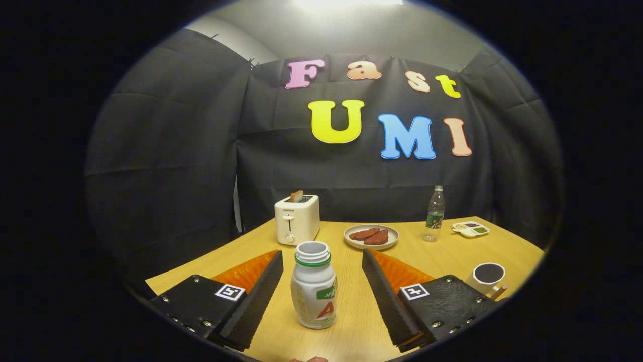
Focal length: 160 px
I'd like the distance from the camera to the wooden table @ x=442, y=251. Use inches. The wooden table @ x=442, y=251 sits about 15.2in away.
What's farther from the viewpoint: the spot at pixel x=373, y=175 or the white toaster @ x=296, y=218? Farther: the spot at pixel x=373, y=175
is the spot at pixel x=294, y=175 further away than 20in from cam yes
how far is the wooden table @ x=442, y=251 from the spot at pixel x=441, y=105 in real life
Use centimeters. 101.8cm or so.
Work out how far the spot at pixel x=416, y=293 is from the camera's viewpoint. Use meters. It's about 0.061m away.
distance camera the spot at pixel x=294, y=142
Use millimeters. It's 828mm away.
